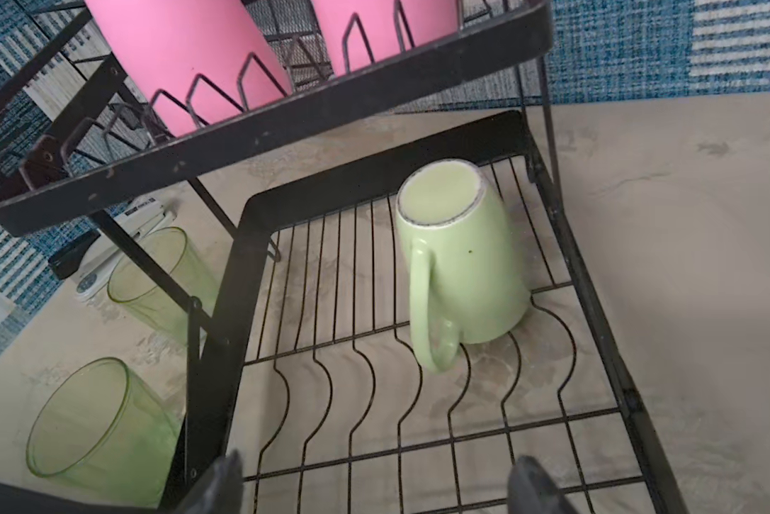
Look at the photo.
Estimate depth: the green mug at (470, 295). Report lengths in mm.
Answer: Maybe 312mm.
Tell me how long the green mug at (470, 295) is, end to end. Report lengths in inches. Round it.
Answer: 5in.
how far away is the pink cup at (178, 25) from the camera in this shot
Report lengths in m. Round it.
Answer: Estimated at 0.24m.
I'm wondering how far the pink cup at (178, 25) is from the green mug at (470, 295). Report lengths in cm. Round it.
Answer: Approximately 22cm.
